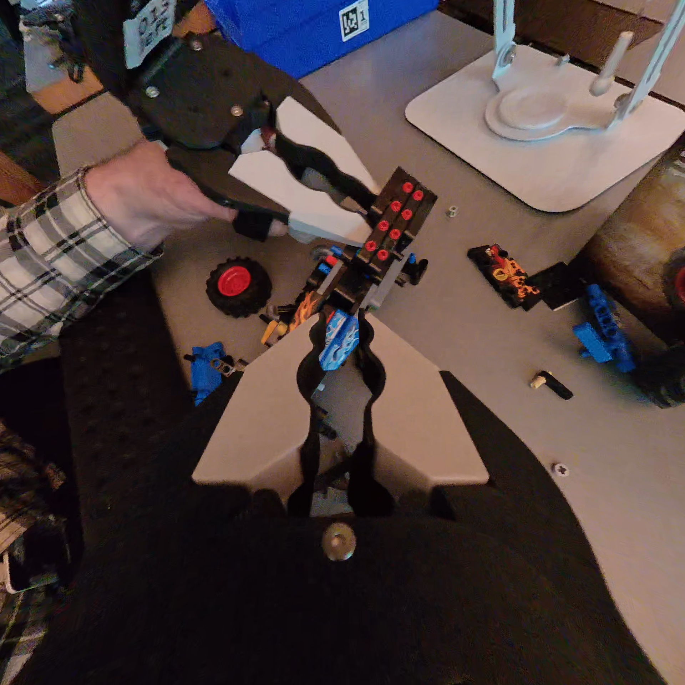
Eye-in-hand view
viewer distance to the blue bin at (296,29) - 35.4 cm
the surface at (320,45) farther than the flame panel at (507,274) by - 15.0 cm
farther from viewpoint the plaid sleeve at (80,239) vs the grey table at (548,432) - The plaid sleeve
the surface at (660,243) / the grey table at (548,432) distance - 12.9 cm
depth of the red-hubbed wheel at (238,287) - 26.0 cm
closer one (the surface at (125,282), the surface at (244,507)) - The surface at (244,507)
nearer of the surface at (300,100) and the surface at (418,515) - The surface at (418,515)
